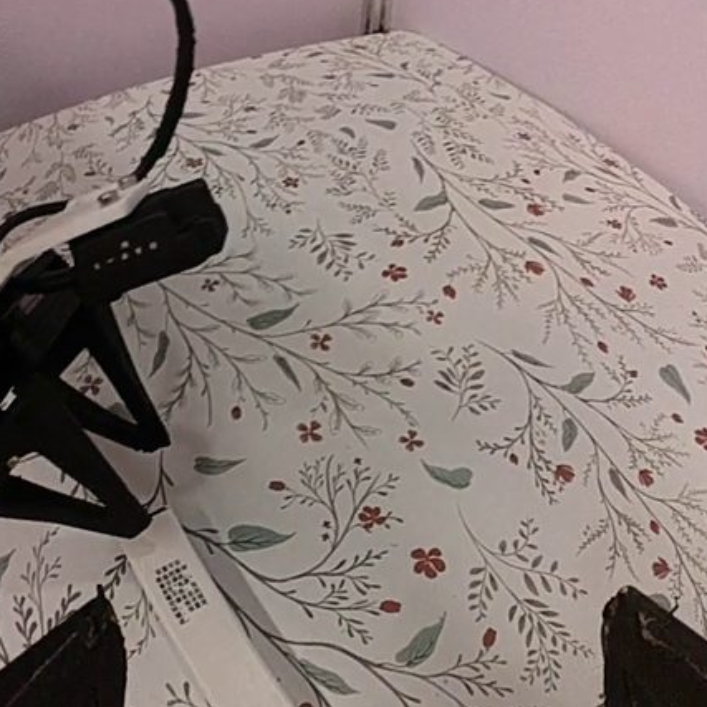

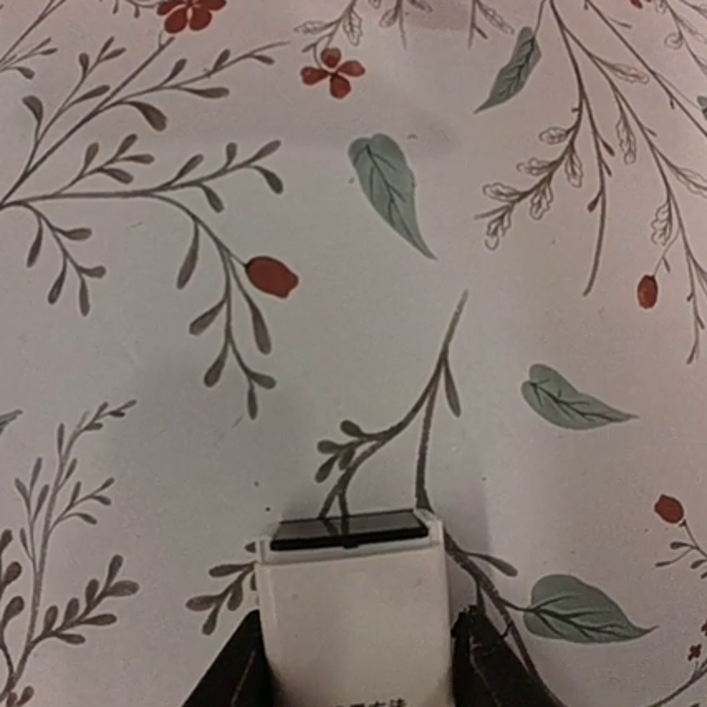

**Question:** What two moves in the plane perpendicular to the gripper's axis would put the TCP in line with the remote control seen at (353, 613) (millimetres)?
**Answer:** 2 millimeters left and 19 millimeters up

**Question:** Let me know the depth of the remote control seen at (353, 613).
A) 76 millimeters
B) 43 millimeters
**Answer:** A

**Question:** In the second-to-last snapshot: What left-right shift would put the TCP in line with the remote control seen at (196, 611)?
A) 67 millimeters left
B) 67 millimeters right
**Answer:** A

